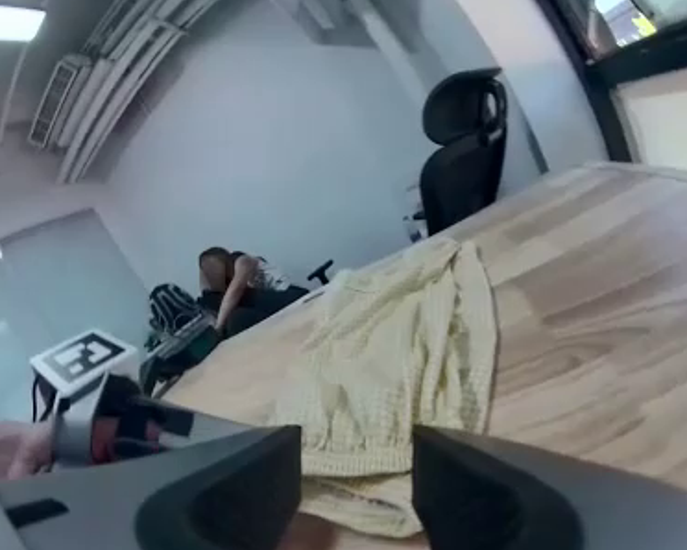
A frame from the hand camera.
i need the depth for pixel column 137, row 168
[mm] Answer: 2289 millimeters, roughly.
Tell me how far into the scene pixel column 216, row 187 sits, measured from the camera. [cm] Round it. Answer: I'd say 217 centimeters.
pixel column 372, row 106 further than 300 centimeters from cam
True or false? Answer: False
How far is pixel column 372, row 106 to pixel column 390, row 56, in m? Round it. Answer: About 0.48 meters apart.
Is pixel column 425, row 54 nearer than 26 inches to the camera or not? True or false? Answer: False
